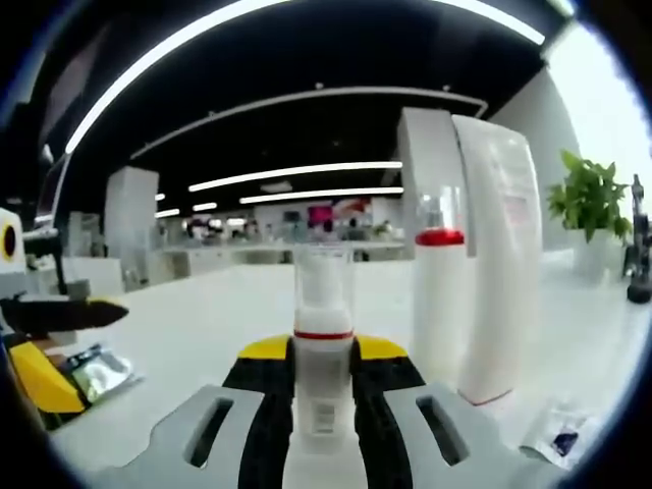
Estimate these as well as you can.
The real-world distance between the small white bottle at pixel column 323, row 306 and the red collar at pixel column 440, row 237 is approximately 0.113 metres.
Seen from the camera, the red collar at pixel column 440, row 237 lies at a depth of 0.152 metres.
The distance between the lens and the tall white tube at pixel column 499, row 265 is 0.075 metres.
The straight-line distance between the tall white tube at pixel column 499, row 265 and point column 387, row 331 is 0.225 metres.
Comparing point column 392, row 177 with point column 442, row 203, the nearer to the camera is point column 442, row 203.
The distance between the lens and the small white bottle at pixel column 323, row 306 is 0.094 metres.
